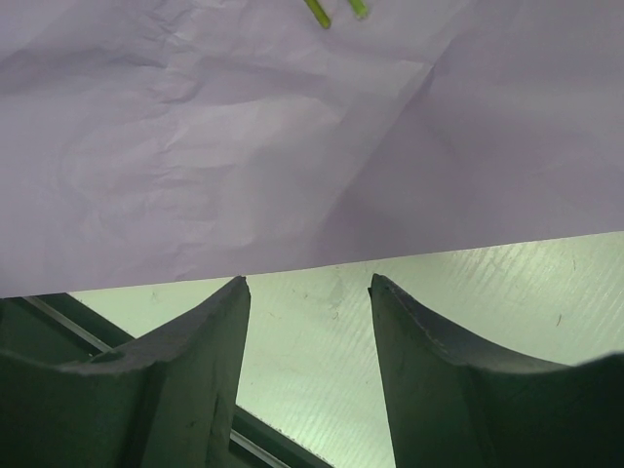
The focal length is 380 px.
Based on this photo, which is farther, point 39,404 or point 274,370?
point 274,370

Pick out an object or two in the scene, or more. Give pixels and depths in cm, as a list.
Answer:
- white table (468,292): 22.9 cm

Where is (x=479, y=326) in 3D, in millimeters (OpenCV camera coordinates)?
(101, 53, 230)

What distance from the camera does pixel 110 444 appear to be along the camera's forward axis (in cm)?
5.4

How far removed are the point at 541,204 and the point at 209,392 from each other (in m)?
0.18

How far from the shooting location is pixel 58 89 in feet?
0.96

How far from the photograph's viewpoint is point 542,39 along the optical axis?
0.638 feet

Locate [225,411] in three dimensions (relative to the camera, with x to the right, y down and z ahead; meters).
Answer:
(-0.025, 0.050, 0.109)

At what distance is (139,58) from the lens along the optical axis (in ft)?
0.89

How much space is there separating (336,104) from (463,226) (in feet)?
0.35

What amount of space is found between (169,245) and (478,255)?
21.4 cm

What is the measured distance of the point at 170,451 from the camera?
7.2cm

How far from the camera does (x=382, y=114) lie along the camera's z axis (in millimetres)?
228

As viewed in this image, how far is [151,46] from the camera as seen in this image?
268 millimetres

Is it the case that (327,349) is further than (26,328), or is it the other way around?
(26,328)

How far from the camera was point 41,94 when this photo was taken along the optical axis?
0.30m

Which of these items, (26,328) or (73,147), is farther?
(26,328)

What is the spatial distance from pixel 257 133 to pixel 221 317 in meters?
0.17
